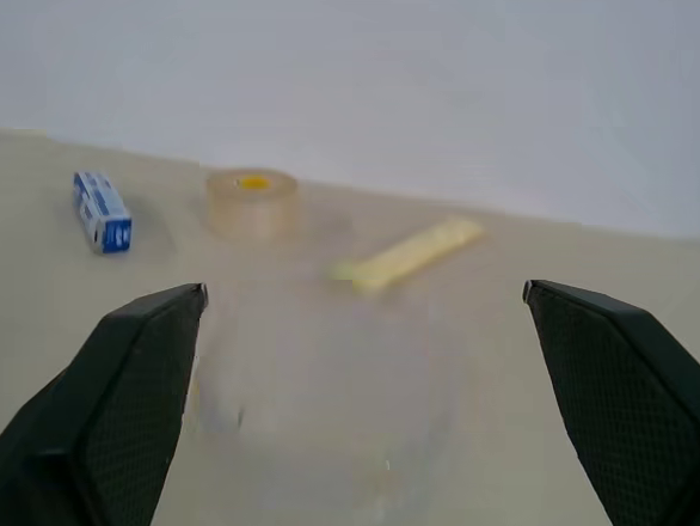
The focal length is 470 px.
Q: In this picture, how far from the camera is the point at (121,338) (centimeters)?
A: 6.9
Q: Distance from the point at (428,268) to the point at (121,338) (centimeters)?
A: 42.9
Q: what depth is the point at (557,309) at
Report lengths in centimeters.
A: 9.0
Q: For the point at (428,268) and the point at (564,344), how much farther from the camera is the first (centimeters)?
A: 39.6
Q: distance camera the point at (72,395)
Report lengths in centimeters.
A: 6.0
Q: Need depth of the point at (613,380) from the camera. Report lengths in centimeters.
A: 7.2
